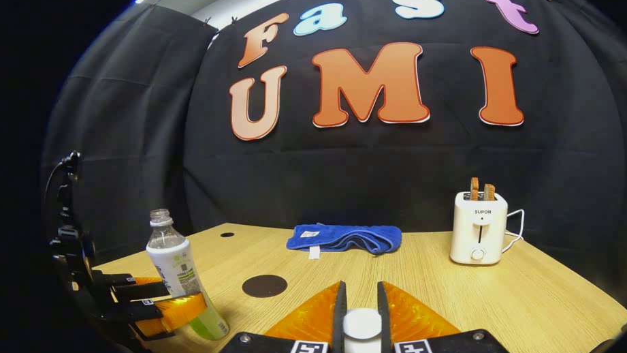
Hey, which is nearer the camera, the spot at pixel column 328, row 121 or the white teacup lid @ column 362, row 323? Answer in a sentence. Looking at the spot at pixel column 328, row 121 and the white teacup lid @ column 362, row 323, what sits nearer the lens is the white teacup lid @ column 362, row 323.
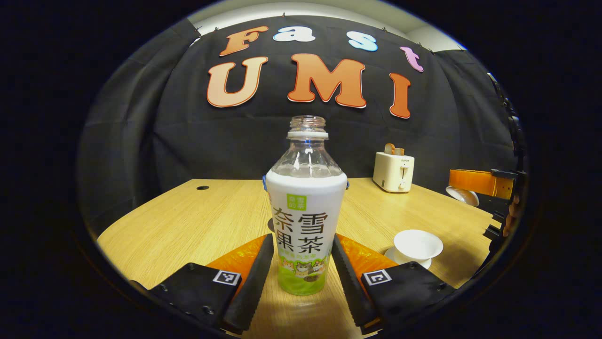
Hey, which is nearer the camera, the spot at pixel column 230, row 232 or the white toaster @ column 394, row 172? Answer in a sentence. Looking at the spot at pixel column 230, row 232 and the white toaster @ column 394, row 172, what sits nearer the lens is the spot at pixel column 230, row 232.
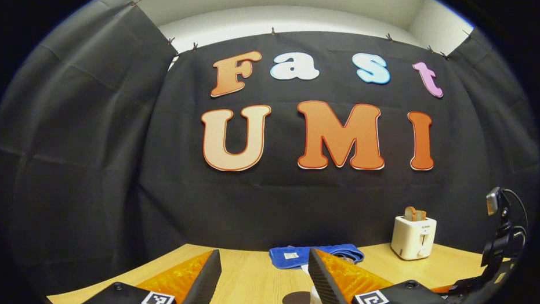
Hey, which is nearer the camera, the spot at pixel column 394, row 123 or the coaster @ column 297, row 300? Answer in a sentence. Looking at the spot at pixel column 394, row 123 and the coaster @ column 297, row 300, what sits nearer the lens is the coaster @ column 297, row 300.
